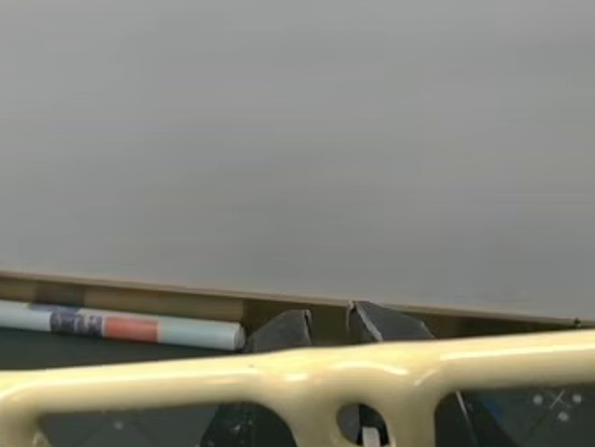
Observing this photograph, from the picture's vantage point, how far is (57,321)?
1115 millimetres

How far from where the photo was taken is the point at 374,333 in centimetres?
9.0

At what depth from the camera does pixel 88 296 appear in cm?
114.4

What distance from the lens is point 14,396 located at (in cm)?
6.5

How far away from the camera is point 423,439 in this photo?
0.063 metres

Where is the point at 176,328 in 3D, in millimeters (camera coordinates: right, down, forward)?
(-199, 173, 1116)

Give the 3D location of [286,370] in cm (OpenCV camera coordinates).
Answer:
(-0.1, 1.4, 6.3)

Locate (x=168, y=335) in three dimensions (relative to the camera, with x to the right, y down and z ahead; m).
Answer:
(-0.213, 0.184, 1.112)

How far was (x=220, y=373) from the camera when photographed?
6.4 cm

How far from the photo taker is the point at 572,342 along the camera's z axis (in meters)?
0.061

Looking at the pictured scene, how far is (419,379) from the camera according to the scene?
6.1cm

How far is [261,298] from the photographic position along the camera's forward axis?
111.6 centimetres
